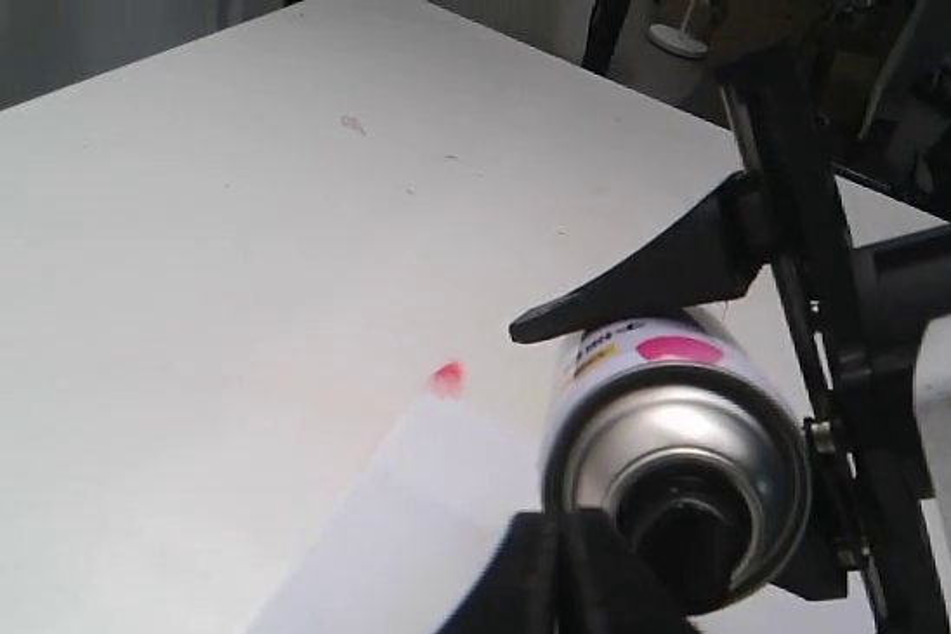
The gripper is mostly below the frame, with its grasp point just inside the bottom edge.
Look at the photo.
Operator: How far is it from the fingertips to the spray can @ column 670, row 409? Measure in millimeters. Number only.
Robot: 49
